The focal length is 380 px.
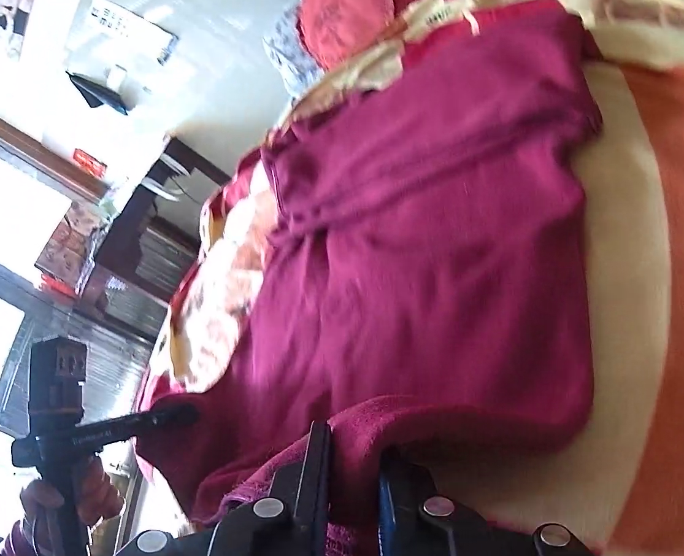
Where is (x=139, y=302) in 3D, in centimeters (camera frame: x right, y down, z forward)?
(-131.3, 11.8, 221.0)

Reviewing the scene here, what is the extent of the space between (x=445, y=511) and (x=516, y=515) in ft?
0.325

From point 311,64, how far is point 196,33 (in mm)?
733

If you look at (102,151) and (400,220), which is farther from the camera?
(102,151)

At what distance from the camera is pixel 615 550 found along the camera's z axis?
9.3 cm

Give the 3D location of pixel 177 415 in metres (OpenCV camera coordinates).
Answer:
(-0.141, 0.112, 0.284)

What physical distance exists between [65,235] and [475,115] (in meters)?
2.364

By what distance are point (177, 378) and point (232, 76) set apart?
1497 millimetres

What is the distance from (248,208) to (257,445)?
1.355 feet

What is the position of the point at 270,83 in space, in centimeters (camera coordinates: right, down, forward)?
(-31.2, -88.3, 152.3)

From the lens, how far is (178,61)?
56.75 inches

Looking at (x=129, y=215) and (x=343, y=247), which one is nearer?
(x=343, y=247)

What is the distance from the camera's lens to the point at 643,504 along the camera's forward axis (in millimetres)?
97

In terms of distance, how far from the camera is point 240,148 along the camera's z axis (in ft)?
6.207

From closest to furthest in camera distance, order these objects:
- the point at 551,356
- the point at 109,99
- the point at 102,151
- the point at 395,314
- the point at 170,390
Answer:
the point at 551,356, the point at 395,314, the point at 170,390, the point at 109,99, the point at 102,151

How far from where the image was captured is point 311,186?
424 millimetres

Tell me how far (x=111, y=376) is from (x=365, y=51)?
100.61 inches

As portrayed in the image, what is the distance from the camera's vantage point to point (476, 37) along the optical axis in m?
0.278

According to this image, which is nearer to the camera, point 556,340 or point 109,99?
point 556,340

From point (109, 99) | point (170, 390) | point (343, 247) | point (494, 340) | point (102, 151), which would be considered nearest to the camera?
point (494, 340)

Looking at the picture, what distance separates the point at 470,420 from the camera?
4.43 inches

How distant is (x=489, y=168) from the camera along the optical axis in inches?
9.89

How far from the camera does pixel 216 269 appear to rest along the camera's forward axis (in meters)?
0.575
